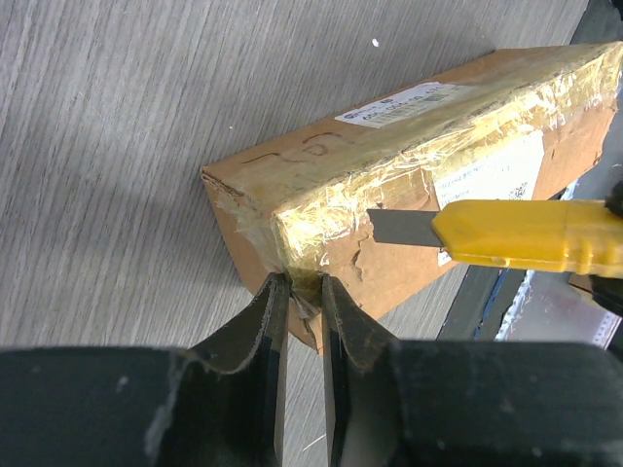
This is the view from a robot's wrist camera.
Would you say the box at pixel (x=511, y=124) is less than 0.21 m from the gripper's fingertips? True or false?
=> true
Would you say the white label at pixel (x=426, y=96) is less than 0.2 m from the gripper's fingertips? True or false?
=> true
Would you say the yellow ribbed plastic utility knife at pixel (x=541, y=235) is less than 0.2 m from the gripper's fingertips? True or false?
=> true
